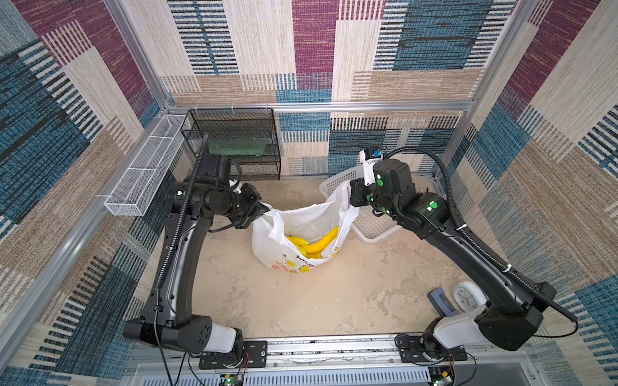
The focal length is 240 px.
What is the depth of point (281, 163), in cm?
118.6
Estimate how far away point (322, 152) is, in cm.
117.0
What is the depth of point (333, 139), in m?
1.120
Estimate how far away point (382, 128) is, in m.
1.075
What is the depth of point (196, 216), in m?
0.421
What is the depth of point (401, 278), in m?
0.902
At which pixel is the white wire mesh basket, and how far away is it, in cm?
(131, 196), 71.3 cm
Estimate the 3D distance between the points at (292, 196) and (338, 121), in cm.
39.5
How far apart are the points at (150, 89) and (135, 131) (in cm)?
18.3
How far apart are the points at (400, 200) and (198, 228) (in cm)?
38.3
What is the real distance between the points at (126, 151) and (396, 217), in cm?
81.5
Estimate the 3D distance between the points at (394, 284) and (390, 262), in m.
0.082
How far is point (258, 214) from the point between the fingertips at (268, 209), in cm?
6.5
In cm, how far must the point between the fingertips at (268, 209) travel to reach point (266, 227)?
7.4
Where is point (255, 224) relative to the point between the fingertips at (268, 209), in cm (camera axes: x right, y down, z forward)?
-4.7, 4.6, 4.8
